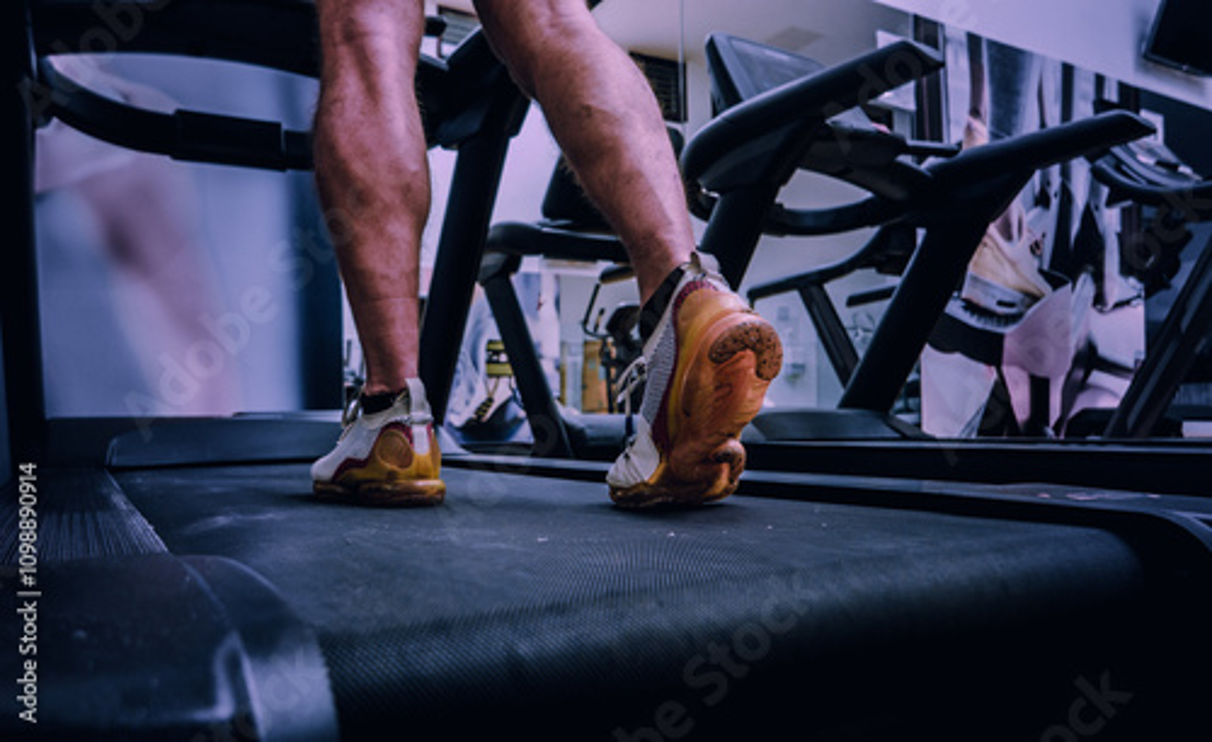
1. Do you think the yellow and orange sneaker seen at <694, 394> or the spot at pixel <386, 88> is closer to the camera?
yellow and orange sneaker seen at <694, 394>
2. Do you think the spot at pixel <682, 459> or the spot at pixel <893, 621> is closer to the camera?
spot at pixel <893, 621>
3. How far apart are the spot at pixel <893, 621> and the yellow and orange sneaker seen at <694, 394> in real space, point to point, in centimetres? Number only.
37.7
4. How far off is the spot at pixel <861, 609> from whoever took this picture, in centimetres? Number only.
87.5
